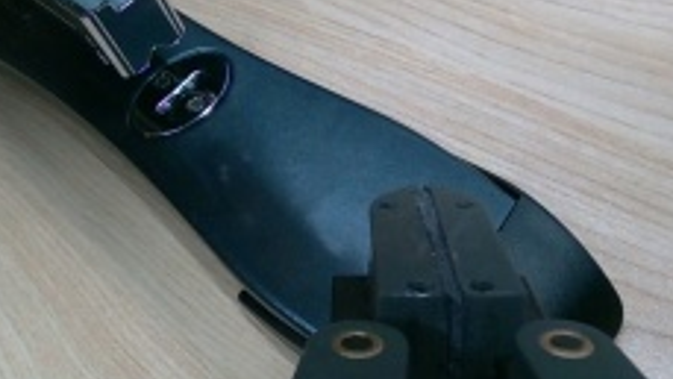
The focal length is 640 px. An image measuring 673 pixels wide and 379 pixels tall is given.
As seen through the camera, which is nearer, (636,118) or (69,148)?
(636,118)

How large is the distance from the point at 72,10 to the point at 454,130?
0.292 ft

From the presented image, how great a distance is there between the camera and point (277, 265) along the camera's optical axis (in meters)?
0.127

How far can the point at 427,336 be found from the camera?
2.87 inches

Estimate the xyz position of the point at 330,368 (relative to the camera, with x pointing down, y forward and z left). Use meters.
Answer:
(0.018, 0.065, 0.001)

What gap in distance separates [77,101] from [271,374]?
0.091 metres

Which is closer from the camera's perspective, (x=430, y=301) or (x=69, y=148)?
(x=430, y=301)

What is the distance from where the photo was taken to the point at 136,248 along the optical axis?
154mm

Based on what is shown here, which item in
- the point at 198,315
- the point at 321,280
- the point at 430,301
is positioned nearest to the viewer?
the point at 430,301

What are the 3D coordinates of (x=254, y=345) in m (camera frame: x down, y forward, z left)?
(0.032, 0.132, 0.017)

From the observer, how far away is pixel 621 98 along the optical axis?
0.469 feet

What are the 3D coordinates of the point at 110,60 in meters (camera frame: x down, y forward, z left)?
(-0.029, 0.146, 0.050)

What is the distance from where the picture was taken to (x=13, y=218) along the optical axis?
0.171 metres

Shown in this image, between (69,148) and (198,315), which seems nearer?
(198,315)

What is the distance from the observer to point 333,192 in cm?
13.2

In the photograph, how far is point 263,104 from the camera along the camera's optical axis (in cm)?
15.1

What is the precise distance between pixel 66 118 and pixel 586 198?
0.143 meters

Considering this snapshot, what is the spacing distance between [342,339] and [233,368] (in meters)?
0.067

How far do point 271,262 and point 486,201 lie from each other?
0.143ft

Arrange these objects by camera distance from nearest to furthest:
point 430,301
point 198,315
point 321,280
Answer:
point 430,301, point 321,280, point 198,315

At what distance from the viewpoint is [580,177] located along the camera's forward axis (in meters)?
0.134

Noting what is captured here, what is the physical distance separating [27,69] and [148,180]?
0.196ft

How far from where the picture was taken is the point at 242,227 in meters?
0.134
